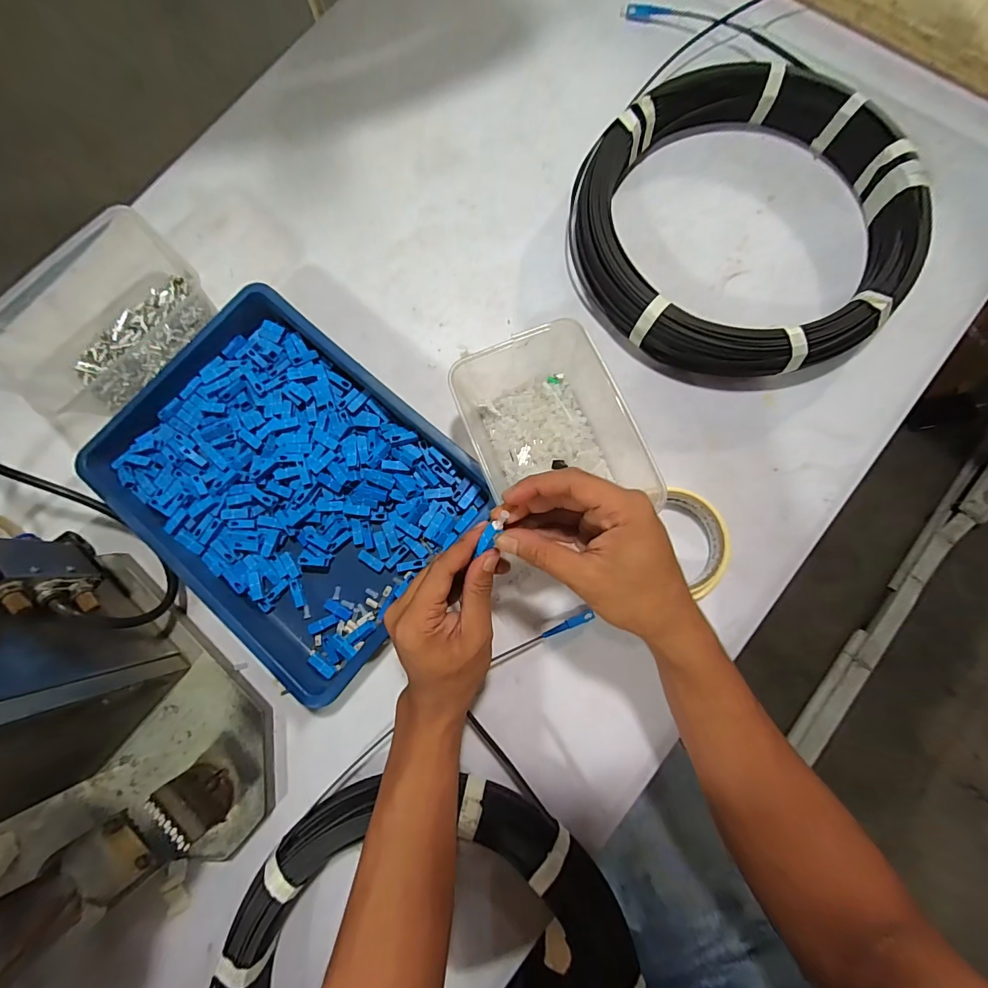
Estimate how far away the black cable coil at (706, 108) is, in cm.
39.5
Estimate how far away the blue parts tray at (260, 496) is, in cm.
39.0
